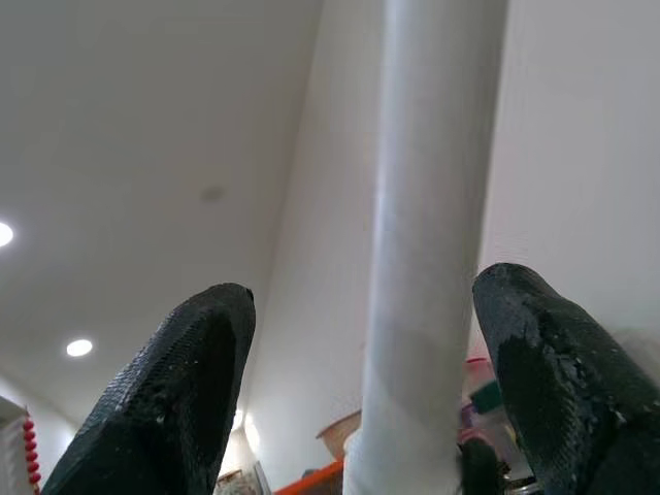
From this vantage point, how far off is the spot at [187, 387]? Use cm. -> ~6.4 cm
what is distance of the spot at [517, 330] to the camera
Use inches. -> ~3.0 in
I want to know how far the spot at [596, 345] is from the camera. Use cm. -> ~6.4 cm
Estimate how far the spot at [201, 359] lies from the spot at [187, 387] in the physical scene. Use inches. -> ~0.2 in
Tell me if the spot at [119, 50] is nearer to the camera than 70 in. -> Yes
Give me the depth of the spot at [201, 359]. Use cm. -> ~6.9 cm
